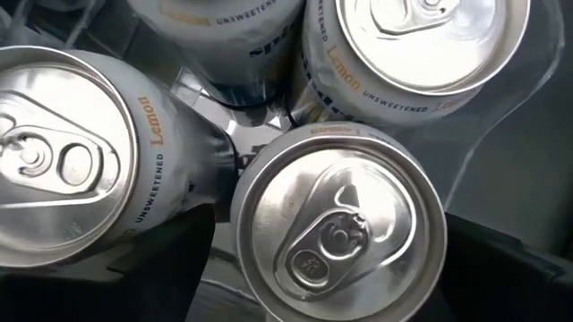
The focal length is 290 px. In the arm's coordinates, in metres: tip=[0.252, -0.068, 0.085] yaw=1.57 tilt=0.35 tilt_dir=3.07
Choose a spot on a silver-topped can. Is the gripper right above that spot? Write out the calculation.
Silver-topped can: at (339, 234)
Spot straight below the gripper: (315, 213)
Error right in the image ≈ 0.002 m
Error up in the image ≈ 0.001 m
Image right, in the arm's axes = (cos(yaw), sin(yaw)) = (cos(1.57), sin(1.57)) = (0.001, 1.000)
Image up, in the arm's axes = (-sin(yaw), cos(yaw)) = (-1.000, 0.001)
Move = error right * image right + error up * image up = 0.002 * (0.001, 1.000) + 0.001 * (-1.000, 0.001) = (-0.001, 0.002) m
New position = tip + move = (0.252, -0.068) + (-0.001, 0.002) = (0.251, -0.066) m
Distance to move = sqrt((-0.001)^2 + 0.002^2) = 0.002 m
Lined up (within 0.02 m)? 0.002 < 0.02, so yes
